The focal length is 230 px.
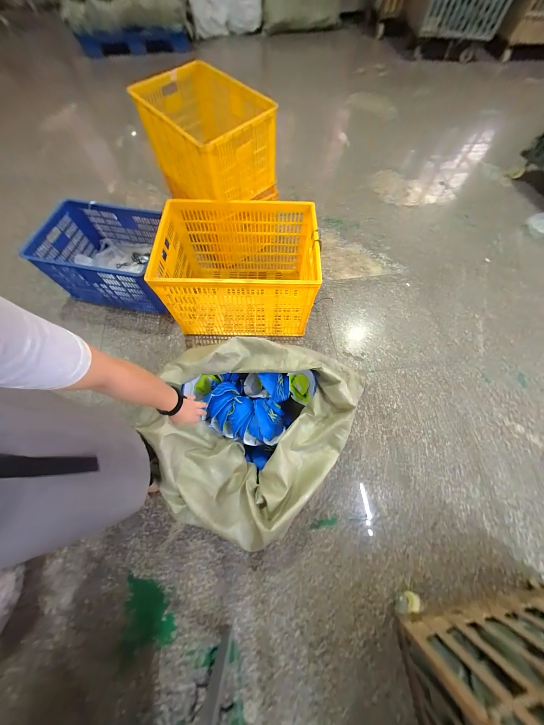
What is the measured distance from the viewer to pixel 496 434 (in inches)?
42.14

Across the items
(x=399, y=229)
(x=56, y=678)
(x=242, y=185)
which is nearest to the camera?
(x=56, y=678)

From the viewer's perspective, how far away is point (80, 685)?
0.730 metres

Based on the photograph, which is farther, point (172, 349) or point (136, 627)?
point (172, 349)

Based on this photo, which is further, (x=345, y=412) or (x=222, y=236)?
(x=222, y=236)

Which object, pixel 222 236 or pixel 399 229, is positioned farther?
pixel 399 229

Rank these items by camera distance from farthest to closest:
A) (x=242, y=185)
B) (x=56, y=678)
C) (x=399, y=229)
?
(x=399, y=229) > (x=242, y=185) > (x=56, y=678)

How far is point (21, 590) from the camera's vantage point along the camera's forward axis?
812 millimetres

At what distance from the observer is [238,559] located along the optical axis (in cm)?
86.9

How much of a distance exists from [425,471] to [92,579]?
1371 mm

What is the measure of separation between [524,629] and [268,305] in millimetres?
1246

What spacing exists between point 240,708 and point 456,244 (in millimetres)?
2429

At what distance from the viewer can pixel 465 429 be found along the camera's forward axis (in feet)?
3.515

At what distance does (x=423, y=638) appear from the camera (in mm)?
631

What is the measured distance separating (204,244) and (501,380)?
1726mm

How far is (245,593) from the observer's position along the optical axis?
0.833 m

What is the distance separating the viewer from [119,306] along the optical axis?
1.286 meters

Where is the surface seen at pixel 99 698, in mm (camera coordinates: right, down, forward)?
(-540, 1050, 717)

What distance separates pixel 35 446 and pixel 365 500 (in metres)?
1.071

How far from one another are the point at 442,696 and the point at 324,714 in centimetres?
42.2

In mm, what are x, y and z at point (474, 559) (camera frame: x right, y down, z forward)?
(783, 762, 886)

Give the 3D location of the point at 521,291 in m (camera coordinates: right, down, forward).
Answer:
(1.537, -0.437, 1.414)

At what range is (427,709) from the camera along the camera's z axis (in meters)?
0.620
